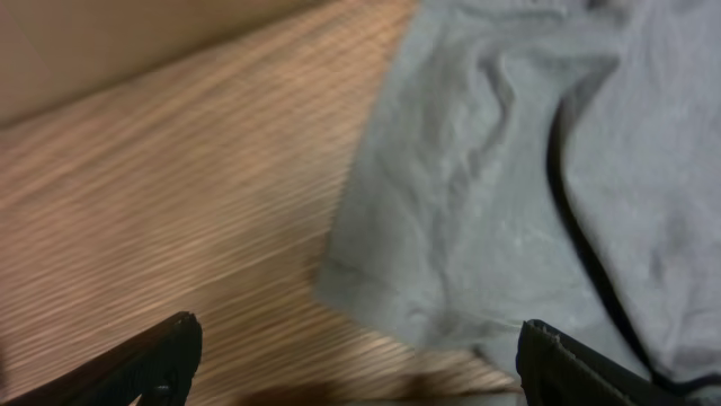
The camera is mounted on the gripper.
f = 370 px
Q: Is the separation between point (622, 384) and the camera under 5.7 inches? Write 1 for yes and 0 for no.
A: 1
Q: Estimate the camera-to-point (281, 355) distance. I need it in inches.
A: roughly 7.0 inches
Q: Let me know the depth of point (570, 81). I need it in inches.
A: roughly 7.7 inches
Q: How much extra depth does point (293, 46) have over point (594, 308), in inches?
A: roughly 1.1 inches
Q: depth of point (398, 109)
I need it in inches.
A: roughly 7.7 inches
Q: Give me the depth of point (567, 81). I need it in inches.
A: roughly 7.7 inches
